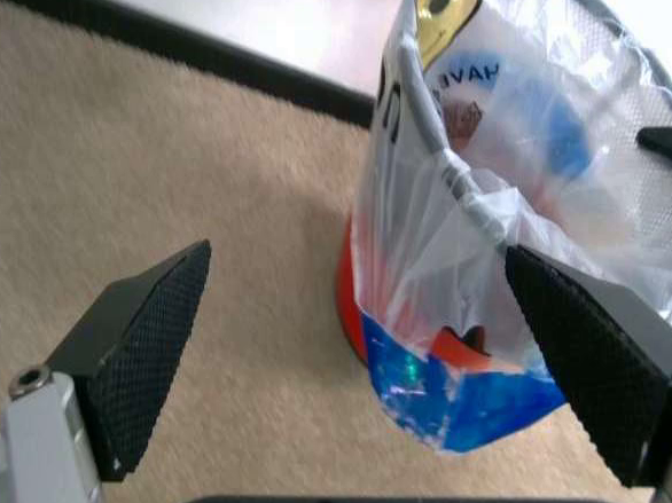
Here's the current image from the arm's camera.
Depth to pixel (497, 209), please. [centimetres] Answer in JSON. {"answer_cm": 18.2}
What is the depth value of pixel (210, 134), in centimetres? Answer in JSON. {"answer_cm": 51.7}
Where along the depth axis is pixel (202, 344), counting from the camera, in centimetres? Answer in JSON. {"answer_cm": 41.0}
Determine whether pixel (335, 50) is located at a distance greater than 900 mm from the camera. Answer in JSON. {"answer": false}
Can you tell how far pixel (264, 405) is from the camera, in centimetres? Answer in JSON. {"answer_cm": 40.9}
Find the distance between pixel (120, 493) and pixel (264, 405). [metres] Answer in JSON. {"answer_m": 0.145}
